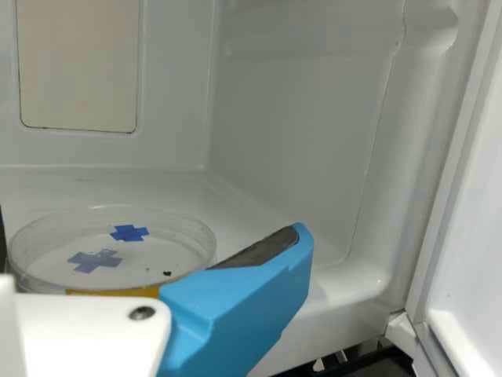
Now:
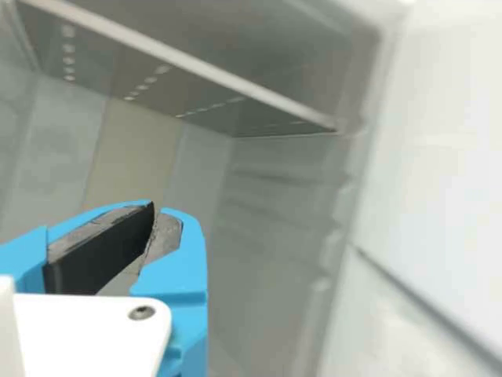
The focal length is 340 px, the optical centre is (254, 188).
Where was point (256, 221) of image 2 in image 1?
[289, 11]
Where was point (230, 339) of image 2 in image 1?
[269, 189]
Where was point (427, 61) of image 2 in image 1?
out of view
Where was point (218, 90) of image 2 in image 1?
out of view
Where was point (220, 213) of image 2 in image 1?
[226, 35]
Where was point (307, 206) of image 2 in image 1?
out of view
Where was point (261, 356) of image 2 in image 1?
[325, 195]
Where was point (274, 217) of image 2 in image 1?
out of view
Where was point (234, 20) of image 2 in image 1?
out of view
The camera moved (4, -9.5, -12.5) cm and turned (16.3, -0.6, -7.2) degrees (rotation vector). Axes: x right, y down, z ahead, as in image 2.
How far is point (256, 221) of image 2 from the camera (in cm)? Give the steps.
In image 1: (289, 11)
Lens distortion: small
Corrected for the turn = (289, 11) rotated by (-16.3, 0.6, 7.2) degrees = (303, 126)
Disparity in y = 126 − 221 = -95 px
Pixels from centre = 126 − 188 = -62 px
Depth = (focal length × move down − pixels from centre × move ahead) / disparity = (340 × (-9.5) − (-62) × (-12.5)) / (-95) = (-3230 − 775) / (-95) = -4005 / (-95) = 42.2 cm
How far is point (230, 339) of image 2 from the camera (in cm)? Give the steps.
In image 1: (269, 189)
Lens distortion: small
Corrected for the turn = (269, 189) rotated by (-16.3, 0.6, 7.2) degrees = (267, 291)
Disparity in y = 291 − 339 = -48 px
Pixels from centre = 291 − 188 = 103 px
Depth = (focal length × move down − pixels from centre × move ahead) / disparity = (340 × (-9.5) − 103 × (-12.5)) / (-48) = (-3230 − (-1287.5)) / (-48) = -1942.5 / (-48) = 40.5 cm
